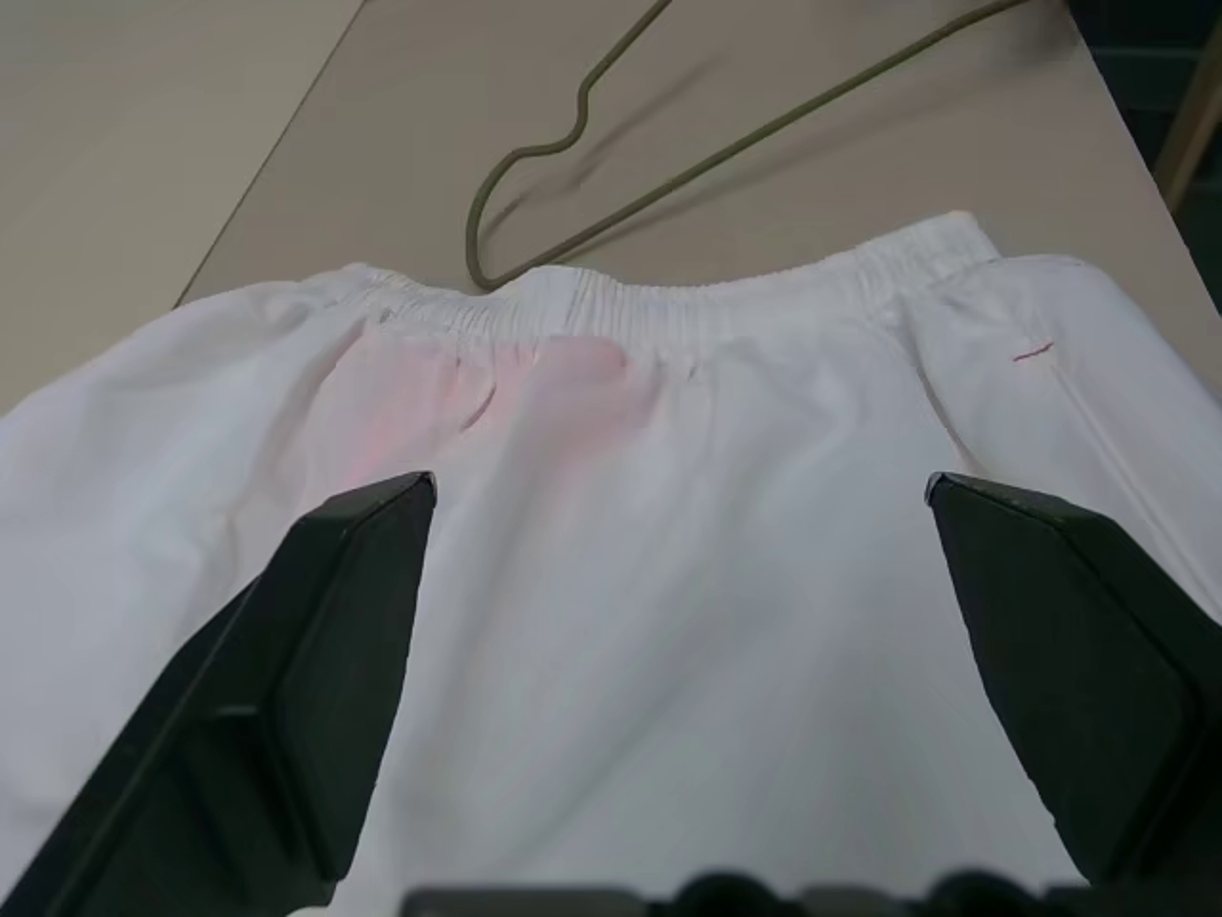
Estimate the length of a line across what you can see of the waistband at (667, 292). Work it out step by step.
Physical span ≈ 19.4 cm
Edges: (379, 318), (974, 265)
Span in pixels = √((974 − 379)² + (318 − 265)²) = 597 px
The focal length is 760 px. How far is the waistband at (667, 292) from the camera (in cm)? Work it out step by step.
Distance = focal length × physical span ÷ span in pixels = 760 × 19.4 ÷ 597 = 24.7 cm
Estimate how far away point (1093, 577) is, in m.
0.071
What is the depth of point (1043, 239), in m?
0.235
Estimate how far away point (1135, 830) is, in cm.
6.6
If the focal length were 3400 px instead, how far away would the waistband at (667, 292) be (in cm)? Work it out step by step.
Distance = focal length × physical span ÷ span in pixels = 3400 × 19.4 ÷ 597 = 110.5 cm
